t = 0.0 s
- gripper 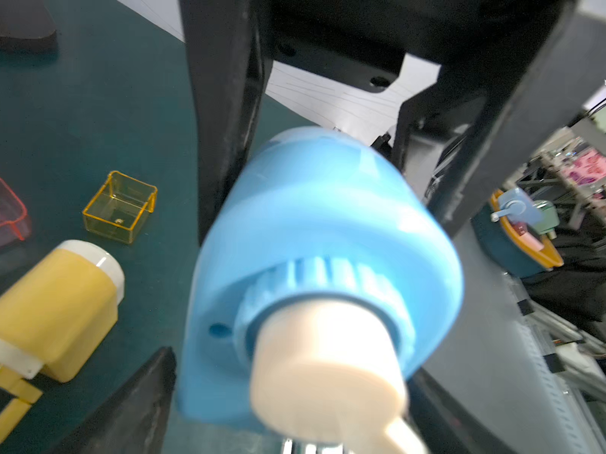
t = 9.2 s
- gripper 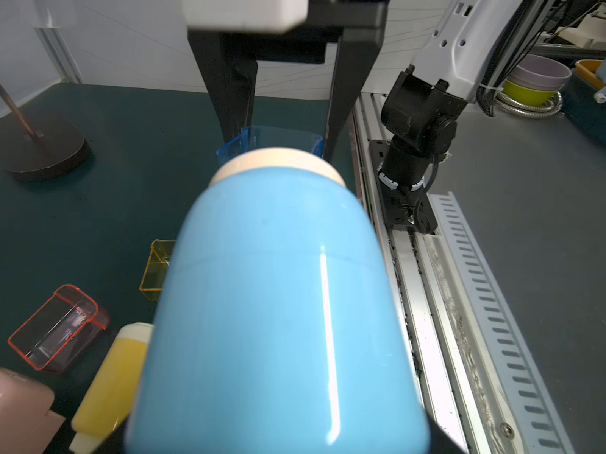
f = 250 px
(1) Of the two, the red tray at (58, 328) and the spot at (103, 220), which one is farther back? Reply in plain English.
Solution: I'd go with the spot at (103, 220).
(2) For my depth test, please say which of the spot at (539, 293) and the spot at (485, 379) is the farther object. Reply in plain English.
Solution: The spot at (539, 293) is further away.
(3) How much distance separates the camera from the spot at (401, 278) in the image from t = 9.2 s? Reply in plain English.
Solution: I'd estimate 0.325 metres.
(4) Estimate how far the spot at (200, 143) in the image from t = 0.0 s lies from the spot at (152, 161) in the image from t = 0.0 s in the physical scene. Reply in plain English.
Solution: Around 0.309 metres.
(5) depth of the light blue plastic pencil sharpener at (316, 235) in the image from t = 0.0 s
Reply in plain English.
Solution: Approximately 0.048 metres.
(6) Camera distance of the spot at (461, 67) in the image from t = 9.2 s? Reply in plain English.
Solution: Maybe 0.277 metres.
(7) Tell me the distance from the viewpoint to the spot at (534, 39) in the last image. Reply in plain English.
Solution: 0.301 metres from the camera.
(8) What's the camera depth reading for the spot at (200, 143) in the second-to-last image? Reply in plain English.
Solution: The camera is 0.067 metres from the spot at (200, 143) in the second-to-last image.
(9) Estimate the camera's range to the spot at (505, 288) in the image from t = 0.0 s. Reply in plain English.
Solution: 0.638 metres, roughly.
